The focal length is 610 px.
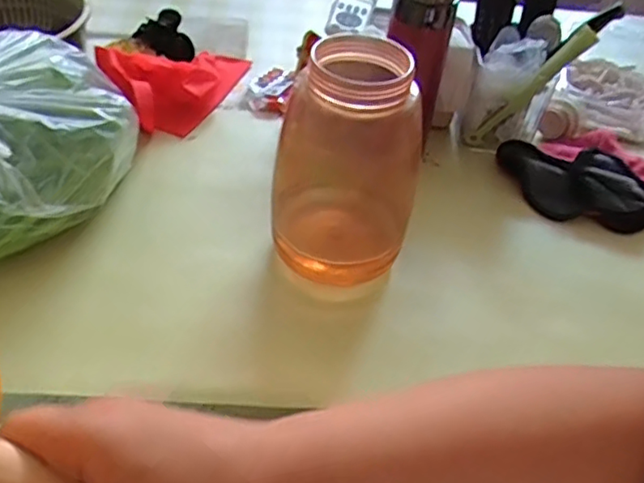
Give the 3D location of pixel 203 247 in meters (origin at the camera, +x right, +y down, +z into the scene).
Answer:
(-0.112, 0.006, 0.573)

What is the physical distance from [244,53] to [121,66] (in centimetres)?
20.1

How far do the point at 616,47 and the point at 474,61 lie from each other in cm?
39.7

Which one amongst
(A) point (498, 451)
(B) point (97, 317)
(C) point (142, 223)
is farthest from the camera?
(C) point (142, 223)

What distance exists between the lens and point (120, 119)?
0.561 meters

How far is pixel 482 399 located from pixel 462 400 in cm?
1.1

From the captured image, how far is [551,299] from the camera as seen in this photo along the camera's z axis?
565 mm

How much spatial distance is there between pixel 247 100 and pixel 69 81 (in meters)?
0.234

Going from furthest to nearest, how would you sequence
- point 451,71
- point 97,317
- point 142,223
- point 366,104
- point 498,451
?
point 451,71 → point 142,223 → point 97,317 → point 366,104 → point 498,451

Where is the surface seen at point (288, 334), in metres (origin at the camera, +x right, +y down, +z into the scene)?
(-0.028, 0.078, 0.510)

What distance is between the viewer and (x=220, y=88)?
2.467 ft

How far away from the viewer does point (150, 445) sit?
0.798ft

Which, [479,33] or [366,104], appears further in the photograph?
[479,33]

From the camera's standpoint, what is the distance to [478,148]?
2.383 ft

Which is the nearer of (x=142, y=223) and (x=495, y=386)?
(x=495, y=386)

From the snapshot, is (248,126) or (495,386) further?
(248,126)

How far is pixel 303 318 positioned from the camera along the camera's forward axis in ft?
1.710

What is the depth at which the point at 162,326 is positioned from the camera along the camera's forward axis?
0.513 meters

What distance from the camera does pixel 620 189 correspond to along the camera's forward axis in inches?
26.61

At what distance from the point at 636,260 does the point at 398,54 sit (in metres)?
0.344

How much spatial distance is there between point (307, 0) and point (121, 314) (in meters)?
0.644

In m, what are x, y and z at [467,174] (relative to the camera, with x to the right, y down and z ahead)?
(0.164, -0.076, 0.689)

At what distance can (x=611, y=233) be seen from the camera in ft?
2.137
